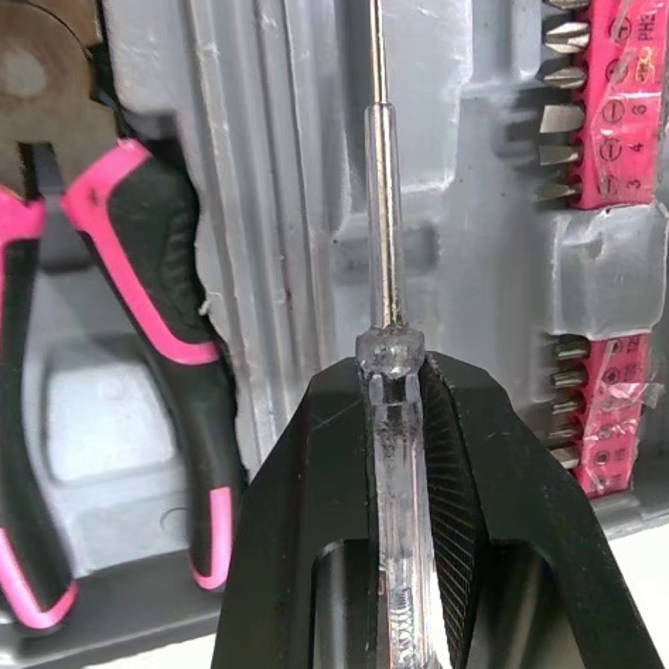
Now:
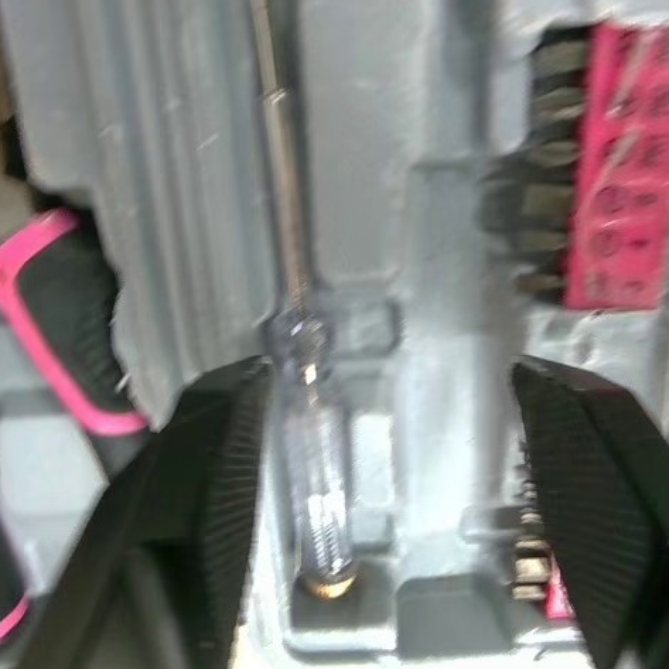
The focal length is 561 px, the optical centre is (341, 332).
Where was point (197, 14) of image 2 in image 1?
out of view
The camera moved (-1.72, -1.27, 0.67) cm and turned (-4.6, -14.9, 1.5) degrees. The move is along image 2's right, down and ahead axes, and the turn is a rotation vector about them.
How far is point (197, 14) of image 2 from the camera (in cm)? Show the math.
Match in image 1: out of view, so can't triangulate
Depth ≈ 8.5 cm
